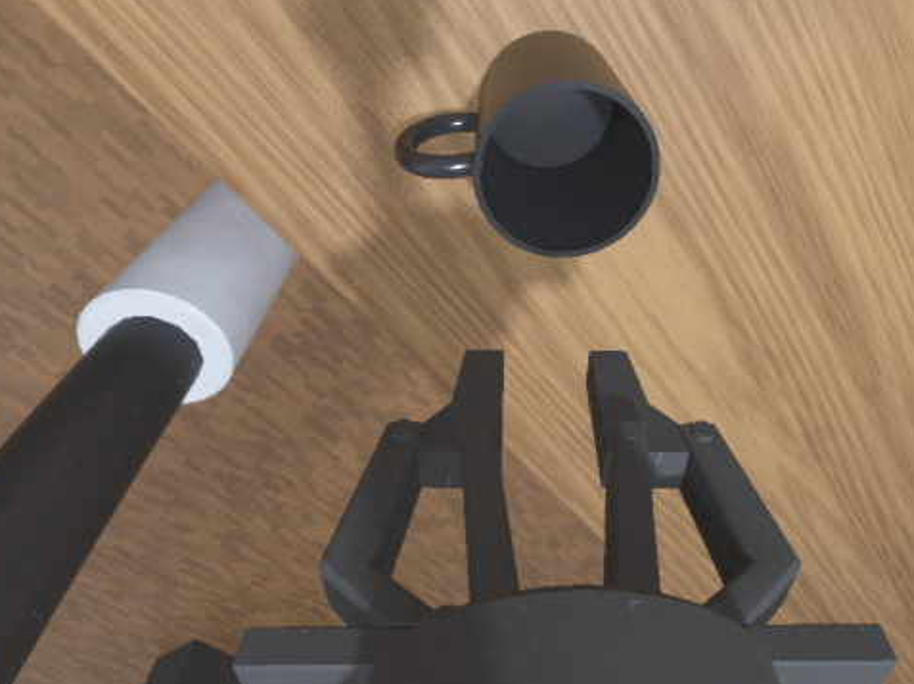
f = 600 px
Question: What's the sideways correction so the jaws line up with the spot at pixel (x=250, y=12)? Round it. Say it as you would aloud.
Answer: Thirteen centimetres left.

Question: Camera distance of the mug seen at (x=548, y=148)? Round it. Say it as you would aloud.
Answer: Thirty-two centimetres.

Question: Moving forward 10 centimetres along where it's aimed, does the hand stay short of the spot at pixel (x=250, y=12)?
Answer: Yes.

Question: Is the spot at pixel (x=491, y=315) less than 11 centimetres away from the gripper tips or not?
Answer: No.

